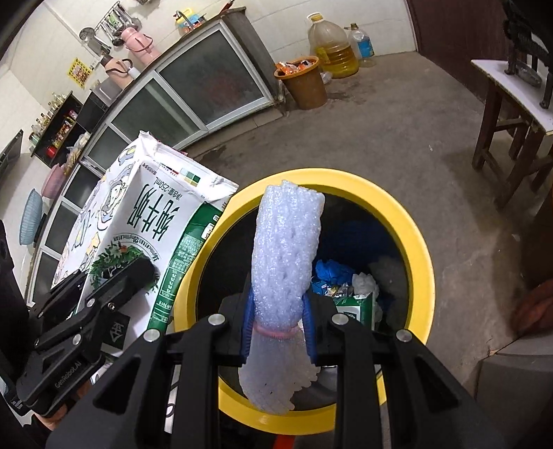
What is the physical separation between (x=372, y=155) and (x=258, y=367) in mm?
879

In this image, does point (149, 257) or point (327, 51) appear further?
point (327, 51)

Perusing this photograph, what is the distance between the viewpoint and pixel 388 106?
87.9cm

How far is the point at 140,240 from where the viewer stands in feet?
0.387

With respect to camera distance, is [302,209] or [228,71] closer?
[302,209]

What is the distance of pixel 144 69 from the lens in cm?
80.2

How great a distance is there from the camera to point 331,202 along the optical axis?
9.33 inches

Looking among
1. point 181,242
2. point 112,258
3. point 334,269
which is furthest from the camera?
point 334,269

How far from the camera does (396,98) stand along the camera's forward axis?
883 millimetres

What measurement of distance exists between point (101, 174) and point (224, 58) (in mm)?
1527

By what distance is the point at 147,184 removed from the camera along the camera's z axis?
0.398 feet

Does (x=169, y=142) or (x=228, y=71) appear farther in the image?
(x=169, y=142)

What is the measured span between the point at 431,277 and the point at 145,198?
0.691ft

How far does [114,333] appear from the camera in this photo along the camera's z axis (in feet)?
0.313

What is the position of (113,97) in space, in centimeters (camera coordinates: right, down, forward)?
(-132.6, -103.1, 113.8)

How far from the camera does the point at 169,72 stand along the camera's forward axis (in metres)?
0.861

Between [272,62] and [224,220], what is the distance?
1.509 metres

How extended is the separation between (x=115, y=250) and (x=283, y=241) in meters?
0.104

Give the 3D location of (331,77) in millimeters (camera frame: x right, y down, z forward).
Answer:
(365, -981, 1160)

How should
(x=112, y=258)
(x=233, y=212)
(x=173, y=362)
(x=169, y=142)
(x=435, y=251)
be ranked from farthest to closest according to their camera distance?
(x=169, y=142) > (x=435, y=251) > (x=233, y=212) > (x=112, y=258) > (x=173, y=362)

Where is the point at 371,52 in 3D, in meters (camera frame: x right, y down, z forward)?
(0.666, -1.209, 1.039)

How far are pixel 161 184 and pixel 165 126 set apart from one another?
1390 millimetres

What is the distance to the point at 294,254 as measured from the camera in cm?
10.4
